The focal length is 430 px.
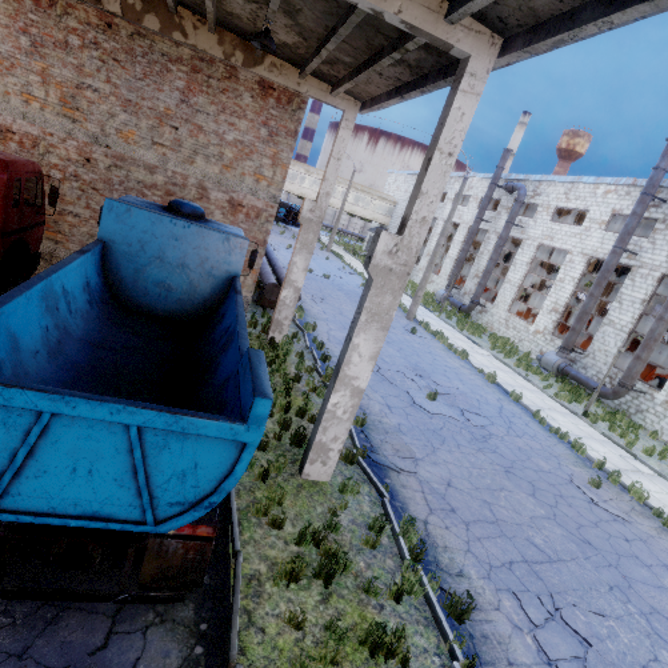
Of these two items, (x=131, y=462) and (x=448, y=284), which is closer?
(x=131, y=462)

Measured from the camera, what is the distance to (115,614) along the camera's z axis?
15.8 ft

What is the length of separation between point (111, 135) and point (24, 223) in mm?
3890

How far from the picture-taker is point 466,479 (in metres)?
10.4

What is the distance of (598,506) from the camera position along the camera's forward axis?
37.2 feet

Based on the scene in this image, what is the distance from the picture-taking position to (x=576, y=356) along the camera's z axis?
24.8 m

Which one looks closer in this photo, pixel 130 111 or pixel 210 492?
pixel 210 492

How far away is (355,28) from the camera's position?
8.05 m

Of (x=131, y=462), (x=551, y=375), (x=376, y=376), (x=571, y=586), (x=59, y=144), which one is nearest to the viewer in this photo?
(x=131, y=462)

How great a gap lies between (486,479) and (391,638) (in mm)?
6081

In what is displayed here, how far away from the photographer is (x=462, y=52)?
20.5 feet

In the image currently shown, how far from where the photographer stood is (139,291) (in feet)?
27.8

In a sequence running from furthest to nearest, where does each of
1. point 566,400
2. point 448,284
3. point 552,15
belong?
point 448,284 > point 566,400 > point 552,15

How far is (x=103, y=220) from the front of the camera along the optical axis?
8030 millimetres

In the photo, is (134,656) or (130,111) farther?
(130,111)

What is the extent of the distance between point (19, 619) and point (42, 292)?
3.70 m

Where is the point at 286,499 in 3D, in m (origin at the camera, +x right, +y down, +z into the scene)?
(-0.86, 2.93, 7.56)

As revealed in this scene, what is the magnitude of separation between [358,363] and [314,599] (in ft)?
12.0

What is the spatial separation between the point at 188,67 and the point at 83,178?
4.38 meters

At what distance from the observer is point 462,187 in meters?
23.8

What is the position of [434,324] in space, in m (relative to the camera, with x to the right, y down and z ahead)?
(6.30, -0.60, 27.22)

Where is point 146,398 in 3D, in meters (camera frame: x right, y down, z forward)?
(-2.59, 0.88, 5.81)

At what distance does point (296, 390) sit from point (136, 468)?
815 centimetres
